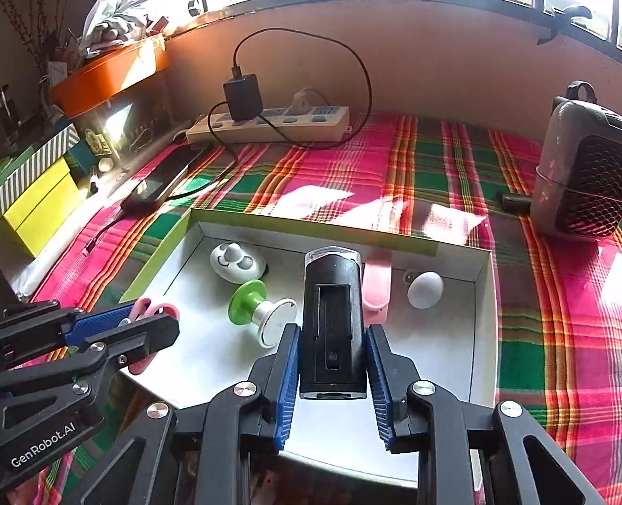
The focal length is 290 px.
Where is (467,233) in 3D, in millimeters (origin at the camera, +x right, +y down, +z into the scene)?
(134, -17, 225)

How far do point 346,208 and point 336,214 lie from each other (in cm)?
1.1

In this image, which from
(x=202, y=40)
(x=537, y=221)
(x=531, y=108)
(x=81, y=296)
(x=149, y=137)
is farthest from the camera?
(x=149, y=137)

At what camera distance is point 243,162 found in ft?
1.167

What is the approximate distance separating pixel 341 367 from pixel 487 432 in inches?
2.22

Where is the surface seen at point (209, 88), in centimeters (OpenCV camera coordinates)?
(-20.2, -32.0, 48.5)

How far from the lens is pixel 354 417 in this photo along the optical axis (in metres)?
0.144

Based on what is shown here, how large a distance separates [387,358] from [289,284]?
12.8 centimetres

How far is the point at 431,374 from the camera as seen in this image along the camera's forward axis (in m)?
0.152

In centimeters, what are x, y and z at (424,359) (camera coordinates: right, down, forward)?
(6.8, 6.5, 16.0)

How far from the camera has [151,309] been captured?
0.134 m

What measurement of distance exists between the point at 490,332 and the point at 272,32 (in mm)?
503

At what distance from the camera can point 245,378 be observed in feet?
0.551

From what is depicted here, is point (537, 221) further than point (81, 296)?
No

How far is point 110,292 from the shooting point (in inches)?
9.30

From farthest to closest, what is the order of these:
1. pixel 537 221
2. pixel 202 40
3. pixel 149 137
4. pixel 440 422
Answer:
pixel 149 137
pixel 202 40
pixel 537 221
pixel 440 422

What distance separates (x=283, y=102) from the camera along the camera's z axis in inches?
18.32

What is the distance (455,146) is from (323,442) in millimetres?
363

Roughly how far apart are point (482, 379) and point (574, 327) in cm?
10.7

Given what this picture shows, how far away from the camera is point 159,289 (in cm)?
21.4

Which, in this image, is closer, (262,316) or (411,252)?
(262,316)

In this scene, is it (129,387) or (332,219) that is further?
(332,219)

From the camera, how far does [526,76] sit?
27.8 centimetres
